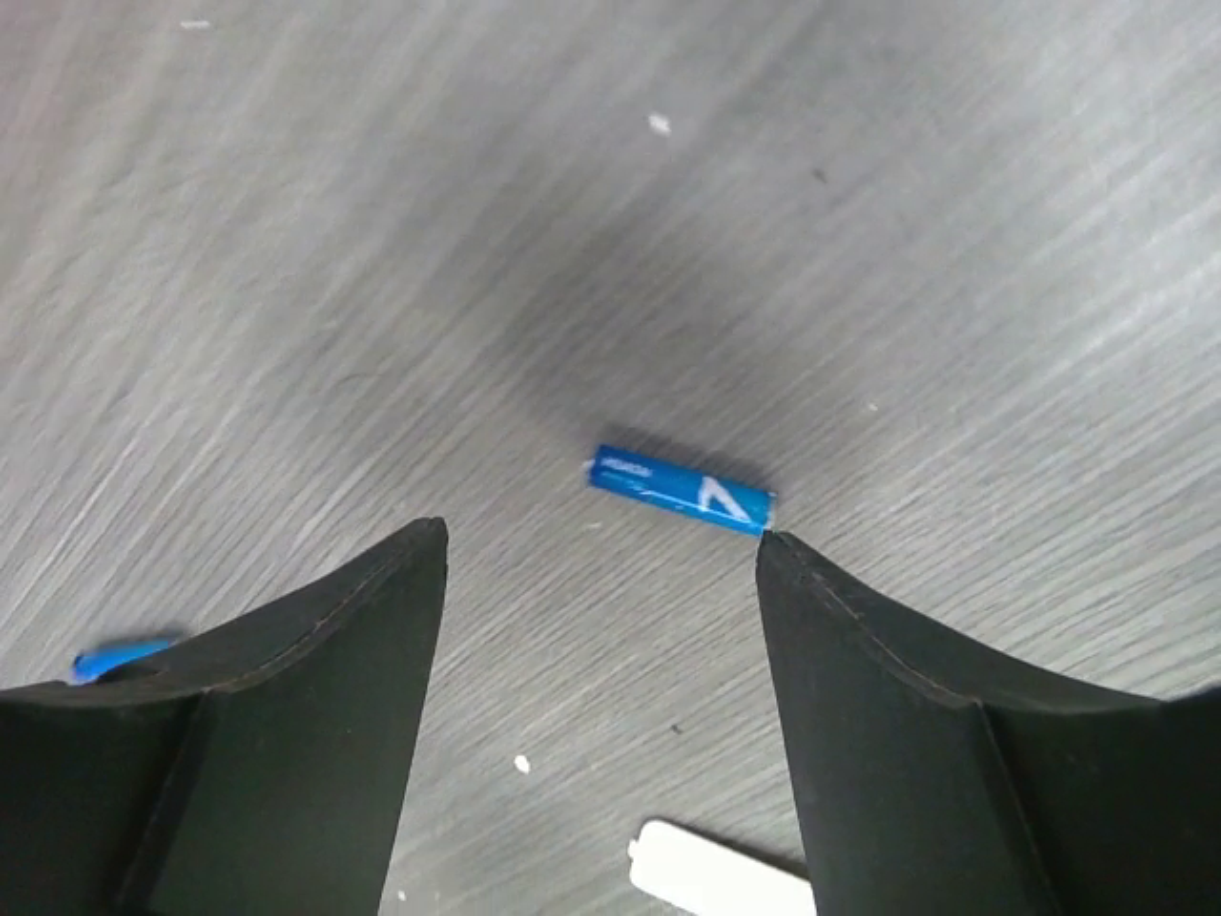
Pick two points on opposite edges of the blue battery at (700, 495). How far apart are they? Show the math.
Actual size ~ 4.2 cm
Opposite edges: (591, 462), (772, 517)
Size in the image = sqrt((772 - 591)**2 + (517 - 462)**2) = 189 px
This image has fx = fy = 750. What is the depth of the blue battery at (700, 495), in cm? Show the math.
Distance = focal length * actual size / size in the image = 750 * 4.2 / 189 = 16.7 cm
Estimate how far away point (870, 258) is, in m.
0.148
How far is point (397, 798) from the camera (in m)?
0.121
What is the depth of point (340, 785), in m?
0.095
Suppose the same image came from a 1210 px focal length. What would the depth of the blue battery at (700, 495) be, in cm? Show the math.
Distance = focal length * actual size / size in the image = 1210 * 4.2 / 189 = 26.9 cm
